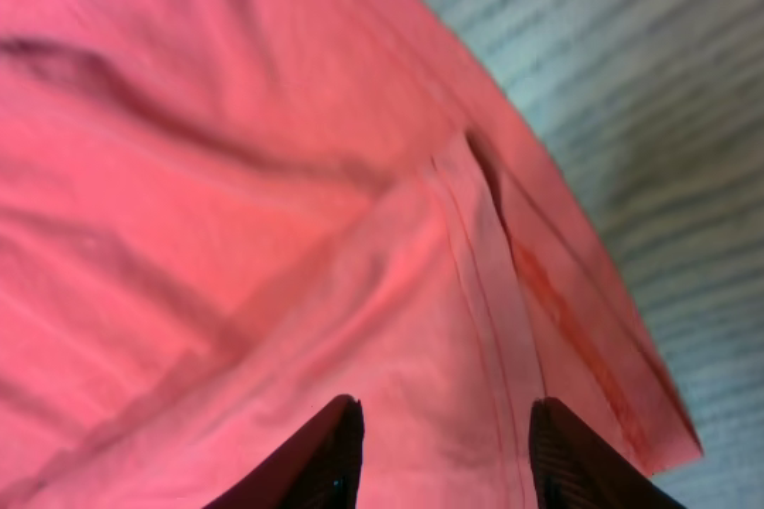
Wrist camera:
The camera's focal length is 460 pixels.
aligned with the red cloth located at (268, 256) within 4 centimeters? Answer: No
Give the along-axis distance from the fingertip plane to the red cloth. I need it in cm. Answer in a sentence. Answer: In the gripper's forward direction, the gap from the tips to the red cloth measures 9.1 centimeters.
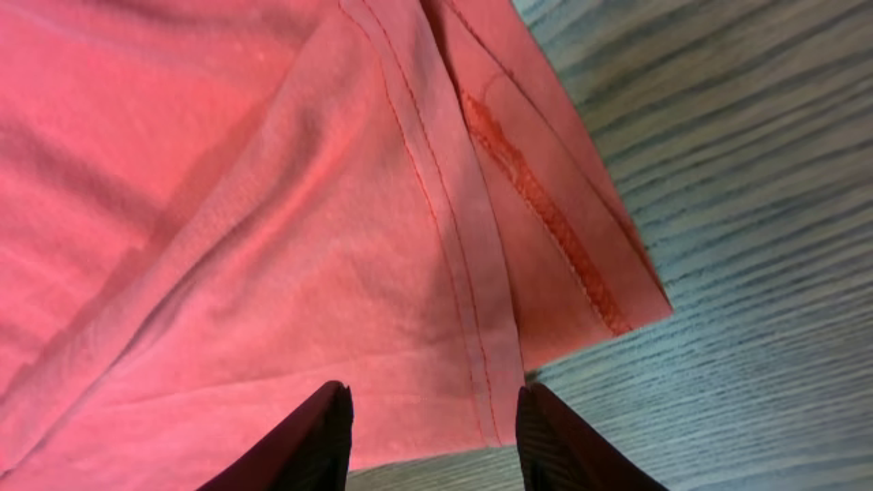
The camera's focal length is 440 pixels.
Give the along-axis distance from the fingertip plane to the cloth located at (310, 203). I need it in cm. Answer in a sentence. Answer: In the gripper's forward direction, the gap from the tips to the cloth measures 7.2 centimeters.
